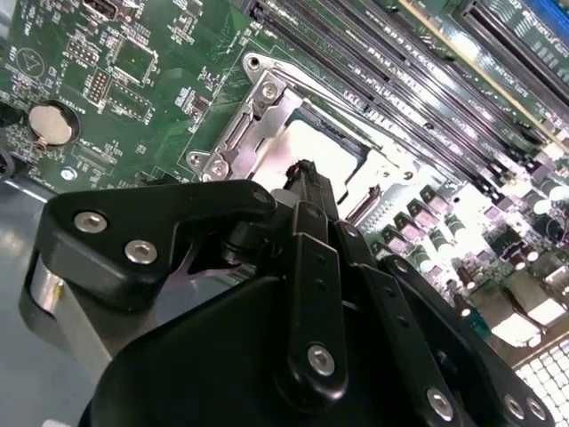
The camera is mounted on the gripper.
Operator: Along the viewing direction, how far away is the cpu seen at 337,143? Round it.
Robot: About 7 inches.
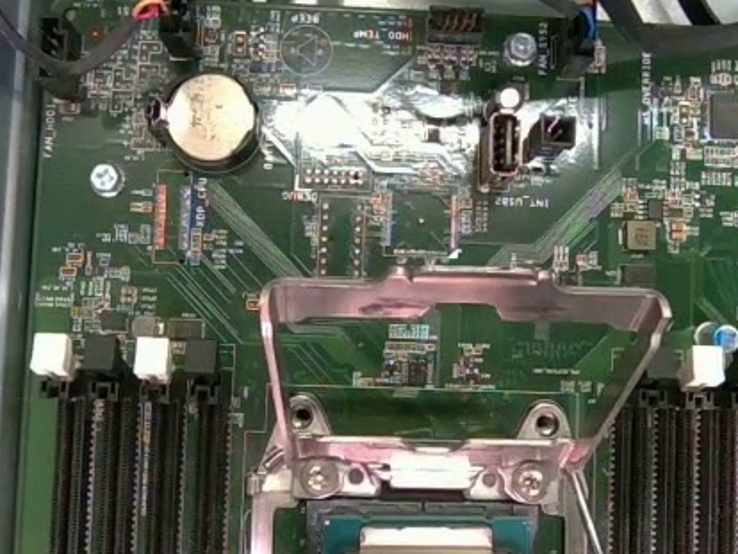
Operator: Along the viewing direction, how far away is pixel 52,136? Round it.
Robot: About 6 inches.
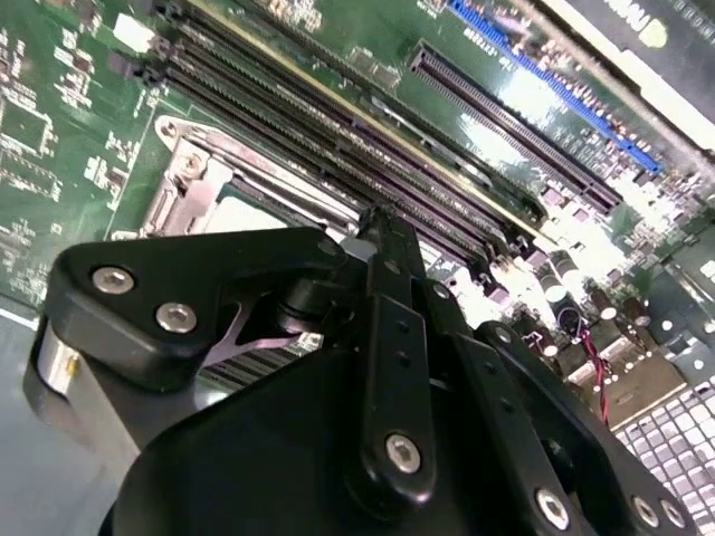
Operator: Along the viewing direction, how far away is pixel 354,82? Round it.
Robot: About 6 inches.
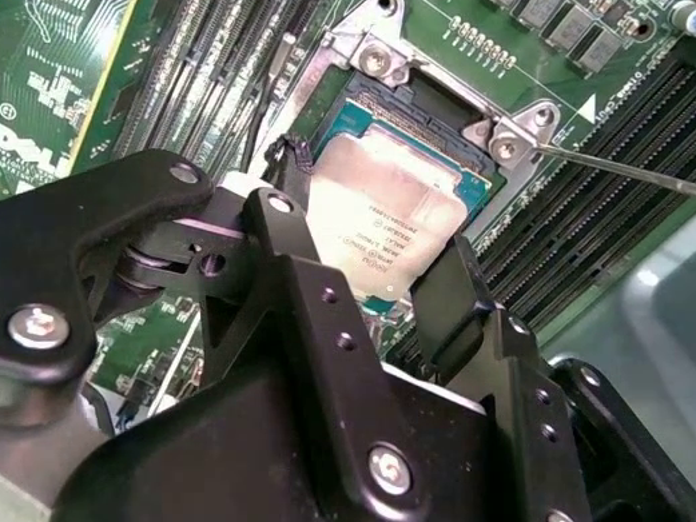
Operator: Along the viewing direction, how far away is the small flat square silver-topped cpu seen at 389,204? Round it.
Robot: About 6 inches.
